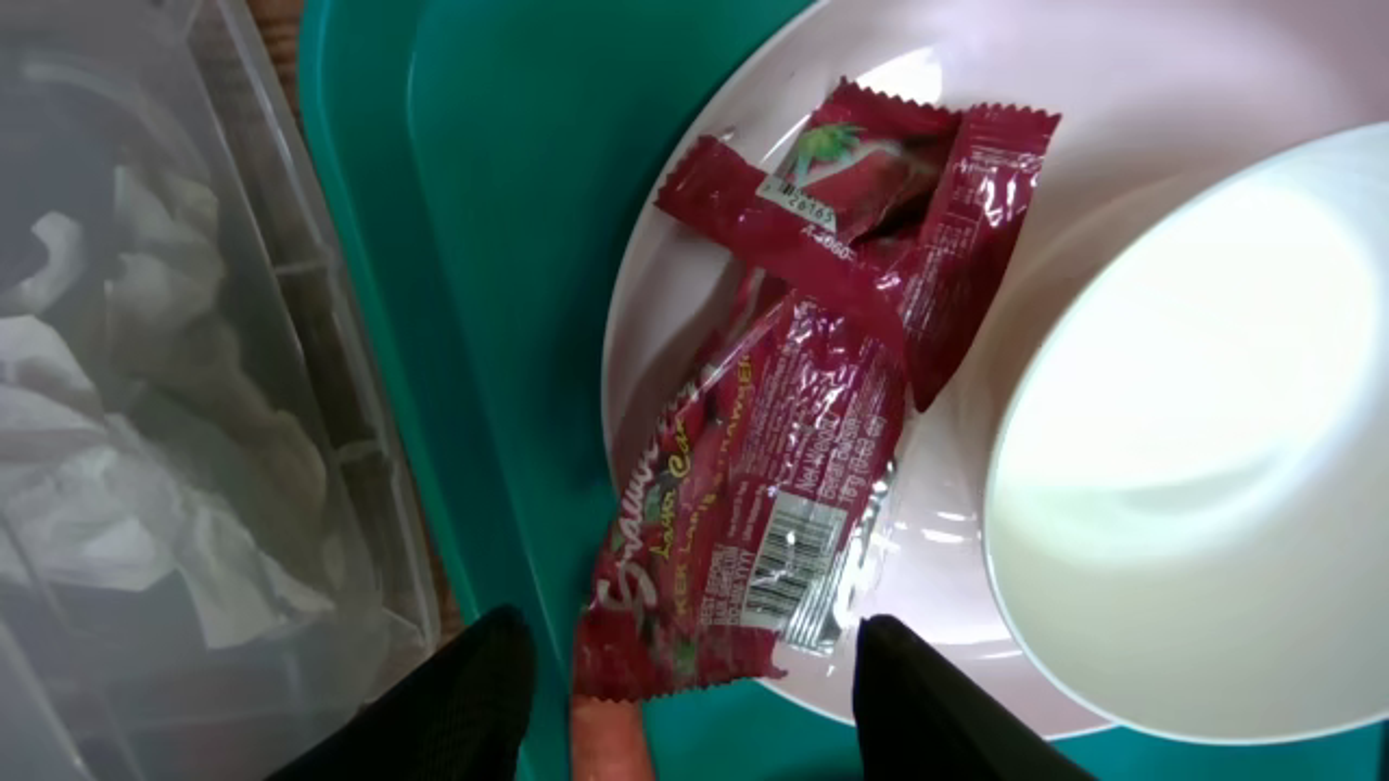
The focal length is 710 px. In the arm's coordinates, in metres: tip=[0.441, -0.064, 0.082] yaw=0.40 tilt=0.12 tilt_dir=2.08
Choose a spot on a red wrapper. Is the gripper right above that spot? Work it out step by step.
Red wrapper: pixel (778, 430)
Where the gripper would land: (695, 484)
Error right in the picture ≈ 0.017 m
Error up in the picture ≈ 0.007 m
Picture right, in the arm's axes = (cos(yaw), sin(yaw)) = (cos(0.40), sin(0.40)) = (0.921, 0.389)
Picture up, in the arm's axes = (-sin(yaw), cos(yaw)) = (-0.389, 0.921)
Move = error right × picture right + error up × picture up = 0.017 × (0.921, 0.389) + 0.007 × (-0.389, 0.921) = (0.013, 0.013) m
New position = tip + move = (0.441, -0.064) + (0.013, 0.013) = (0.454, -0.051) m
Distance to move = √(0.013² + 0.013²) = 0.018 m
Lined up (within 0.02 m)? 0.018 < 0.02, so yes
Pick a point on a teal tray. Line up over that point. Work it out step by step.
Teal tray: pixel (500, 109)
Where the gripper would land: (695, 484)
Error right in the picture ≈ -0.043 m
Error up in the picture ≈ 0.071 m
Picture right, in the arm's axes = (cos(yaw), sin(yaw)) = (cos(0.40), sin(0.40)) = (0.921, 0.389)
Picture up, in the arm's axes = (-sin(yaw), cos(yaw)) = (-0.389, 0.921)
Move = error right × picture right + error up × picture up = -0.043 × (0.921, 0.389) + 0.071 × (-0.389, 0.921) = (-0.067, 0.049) m
New position = tip + move = (0.441, -0.064) + (-0.067, 0.049) = (0.374, -0.015) m
Distance to move = √((-0.067)² + 0.049²) = 0.083 m
Already lined up (within 0.02 m)? 0.083 ≥ 0.02, so no
